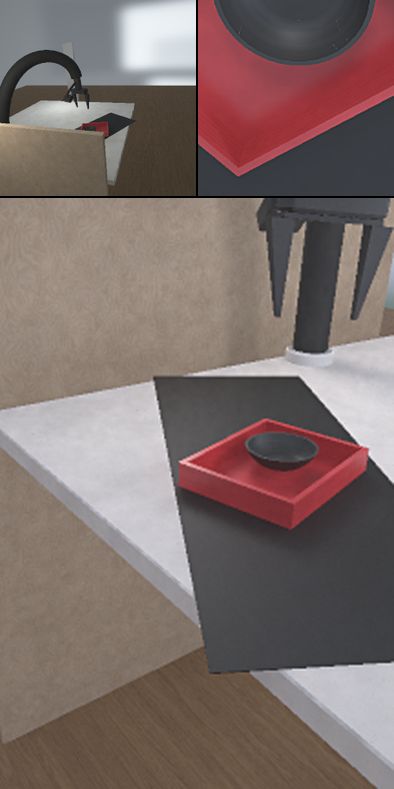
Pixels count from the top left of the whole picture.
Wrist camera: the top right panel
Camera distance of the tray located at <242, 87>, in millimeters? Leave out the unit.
326
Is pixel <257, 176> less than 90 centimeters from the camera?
yes
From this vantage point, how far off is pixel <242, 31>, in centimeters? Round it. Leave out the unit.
28
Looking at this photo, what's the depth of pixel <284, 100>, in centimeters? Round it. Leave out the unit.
33
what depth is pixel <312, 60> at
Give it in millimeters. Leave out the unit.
279
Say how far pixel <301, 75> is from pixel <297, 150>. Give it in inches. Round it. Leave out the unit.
3
